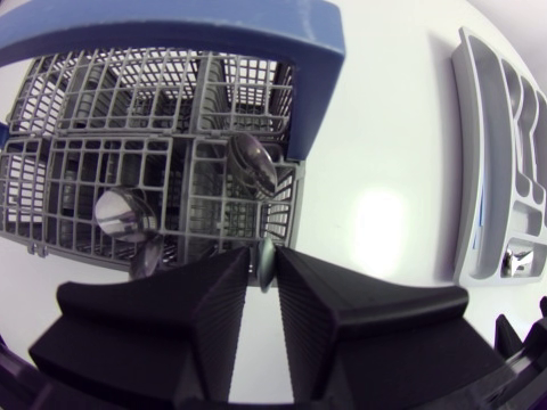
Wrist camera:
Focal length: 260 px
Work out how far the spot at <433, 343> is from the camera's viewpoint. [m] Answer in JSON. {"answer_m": 0.038}
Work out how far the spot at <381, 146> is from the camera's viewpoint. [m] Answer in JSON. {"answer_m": 0.263}
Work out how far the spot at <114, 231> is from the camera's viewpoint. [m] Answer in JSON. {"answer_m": 0.098}
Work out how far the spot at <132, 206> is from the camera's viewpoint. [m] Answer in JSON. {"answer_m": 0.100}
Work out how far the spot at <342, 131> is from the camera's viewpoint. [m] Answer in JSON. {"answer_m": 0.259}
